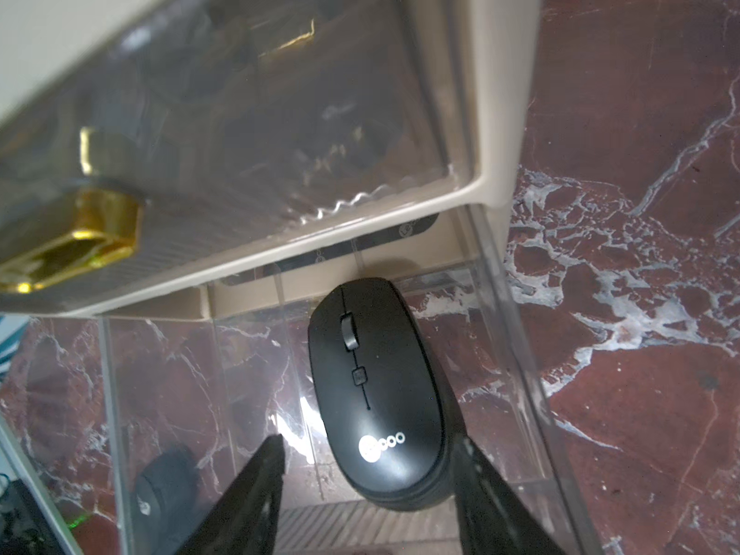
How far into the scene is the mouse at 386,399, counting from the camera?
roughly 12.7 cm

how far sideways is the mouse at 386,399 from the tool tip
0.8 cm right

